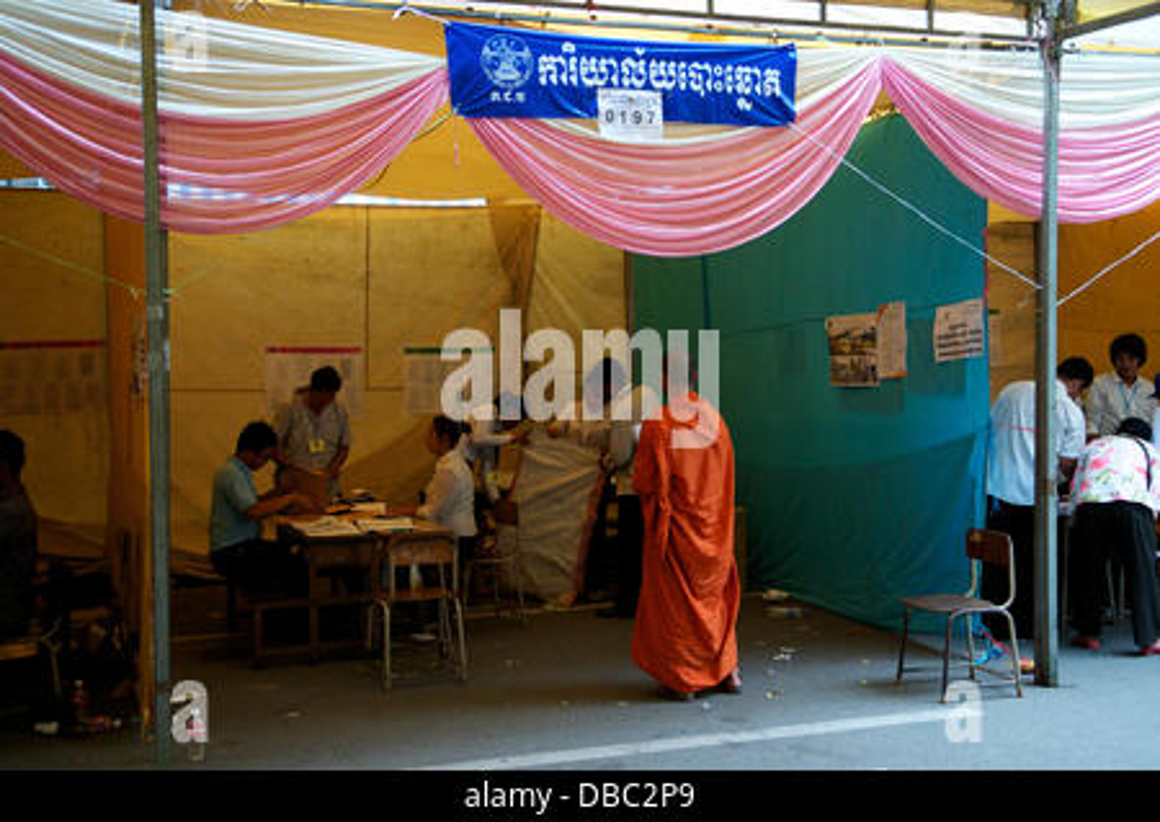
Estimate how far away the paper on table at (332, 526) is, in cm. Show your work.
Endpoints: (294, 526), (358, 526)
Actual size ≈ 36.0 cm
Size in the image = 358 − 294 = 64 px
Focal length ≈ 1100 px
Depth = focal length × actual size ÷ size in the image = 1100 × 36.0 ÷ 64 = 618.8 cm
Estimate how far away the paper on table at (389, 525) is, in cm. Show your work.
Endpoints: (357, 524), (415, 524)
Actual size ≈ 32.8 cm
Size in the image = 415 − 357 = 58 px
Depth = focal length × actual size ÷ size in the image = 1100 × 32.8 ÷ 58 = 622.1 cm
